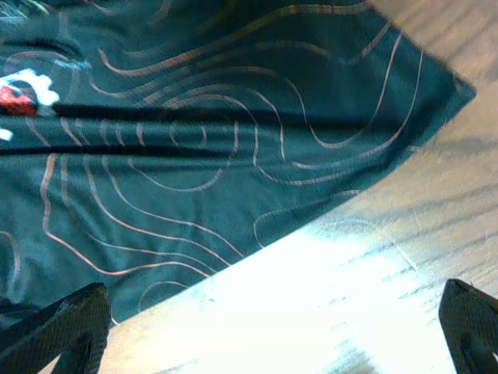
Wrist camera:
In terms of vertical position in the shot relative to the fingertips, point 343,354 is further down.
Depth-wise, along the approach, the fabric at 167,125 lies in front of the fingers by 12.8 centimetres.
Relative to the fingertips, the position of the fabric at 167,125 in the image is higher.
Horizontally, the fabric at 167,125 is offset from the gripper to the left.
